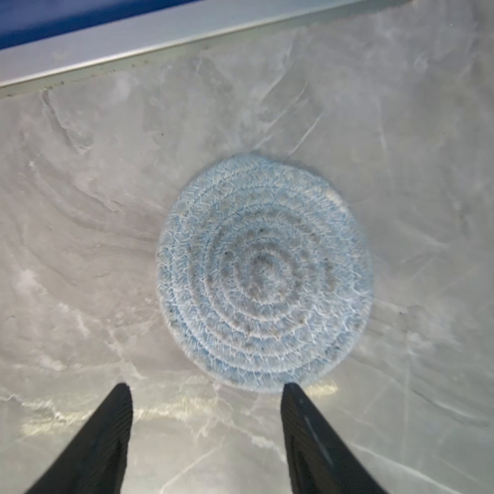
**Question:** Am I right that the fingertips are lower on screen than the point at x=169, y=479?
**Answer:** No.

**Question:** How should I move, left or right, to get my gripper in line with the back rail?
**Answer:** Confirmed: left.

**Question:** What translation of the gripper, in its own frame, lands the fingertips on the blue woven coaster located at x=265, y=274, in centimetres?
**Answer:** Should be 3.1 cm right, 1.2 cm up and 5.2 cm forward.

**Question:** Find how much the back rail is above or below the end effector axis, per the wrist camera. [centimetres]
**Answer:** About 10.5 cm up.

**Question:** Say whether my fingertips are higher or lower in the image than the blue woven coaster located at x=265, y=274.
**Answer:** In the image, the fingertips appear lower than the blue woven coaster located at x=265, y=274.

